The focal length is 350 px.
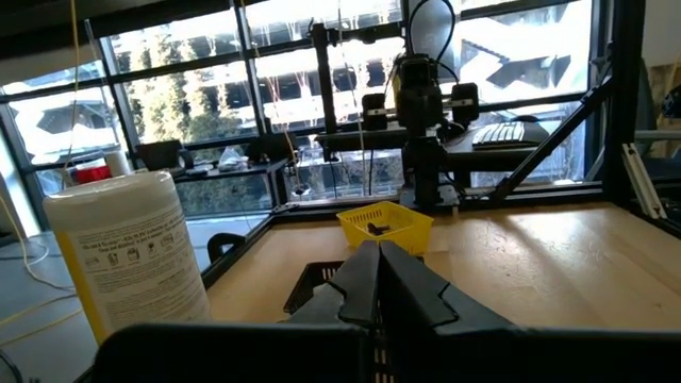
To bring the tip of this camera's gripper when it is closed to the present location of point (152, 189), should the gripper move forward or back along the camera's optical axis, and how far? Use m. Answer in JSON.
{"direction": "forward", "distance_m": 0.208}

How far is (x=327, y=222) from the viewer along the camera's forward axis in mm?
786

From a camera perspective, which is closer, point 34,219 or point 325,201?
point 325,201

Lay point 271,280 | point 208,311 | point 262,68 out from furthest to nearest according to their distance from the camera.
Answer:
point 262,68
point 271,280
point 208,311

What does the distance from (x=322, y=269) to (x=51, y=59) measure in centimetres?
447.1

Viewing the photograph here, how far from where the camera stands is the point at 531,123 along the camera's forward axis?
1.193 meters

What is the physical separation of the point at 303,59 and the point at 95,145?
240.3 cm

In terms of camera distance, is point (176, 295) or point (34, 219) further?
point (34, 219)

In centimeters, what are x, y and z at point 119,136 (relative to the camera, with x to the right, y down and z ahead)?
(-232.5, -60.8, 354.5)

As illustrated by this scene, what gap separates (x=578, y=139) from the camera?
8.864 ft

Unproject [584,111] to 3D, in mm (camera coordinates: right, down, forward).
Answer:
(447, -156, 633)

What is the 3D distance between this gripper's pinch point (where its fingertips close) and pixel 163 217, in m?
0.281

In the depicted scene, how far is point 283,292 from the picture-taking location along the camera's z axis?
511 mm

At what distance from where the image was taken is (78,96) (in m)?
3.478

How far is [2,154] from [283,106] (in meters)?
3.212

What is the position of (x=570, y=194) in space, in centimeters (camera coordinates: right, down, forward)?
(45.9, -0.2, 69.0)

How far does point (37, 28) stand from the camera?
340.1 centimetres

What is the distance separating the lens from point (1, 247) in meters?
3.905

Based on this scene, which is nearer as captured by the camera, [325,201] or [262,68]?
[325,201]

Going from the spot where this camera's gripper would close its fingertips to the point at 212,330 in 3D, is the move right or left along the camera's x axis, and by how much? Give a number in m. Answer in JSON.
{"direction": "left", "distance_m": 0.024}

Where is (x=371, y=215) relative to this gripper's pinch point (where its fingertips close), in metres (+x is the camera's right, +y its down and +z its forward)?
(0.045, 0.020, 0.562)

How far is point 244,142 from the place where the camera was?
3421 mm

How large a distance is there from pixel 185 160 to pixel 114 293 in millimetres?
2258

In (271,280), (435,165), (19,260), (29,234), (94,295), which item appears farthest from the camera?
(29,234)

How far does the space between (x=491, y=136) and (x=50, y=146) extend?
4.547 meters

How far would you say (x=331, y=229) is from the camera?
743 millimetres

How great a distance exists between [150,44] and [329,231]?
3.555m
